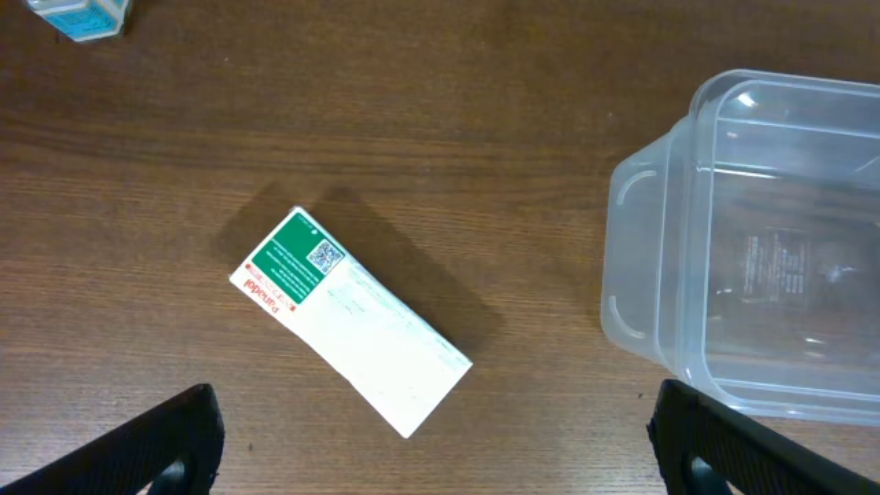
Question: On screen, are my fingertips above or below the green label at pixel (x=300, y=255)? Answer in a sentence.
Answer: In the frame, the fingertips are below the green label at pixel (x=300, y=255).

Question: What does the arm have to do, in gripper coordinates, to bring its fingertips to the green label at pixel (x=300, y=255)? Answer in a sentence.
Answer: It's 70 mm to the left, 29 mm down and 128 mm forward.

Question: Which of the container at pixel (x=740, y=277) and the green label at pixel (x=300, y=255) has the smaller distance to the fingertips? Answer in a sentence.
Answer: The green label is the nearer one.

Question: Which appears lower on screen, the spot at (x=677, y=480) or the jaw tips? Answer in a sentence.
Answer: The spot at (x=677, y=480) is lower in the photo.

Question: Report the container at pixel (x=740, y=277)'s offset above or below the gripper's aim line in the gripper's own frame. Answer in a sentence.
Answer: The TCP, moving up or down in the gripper's frame to center on the container at pixel (x=740, y=277), needs to go 63 mm down.

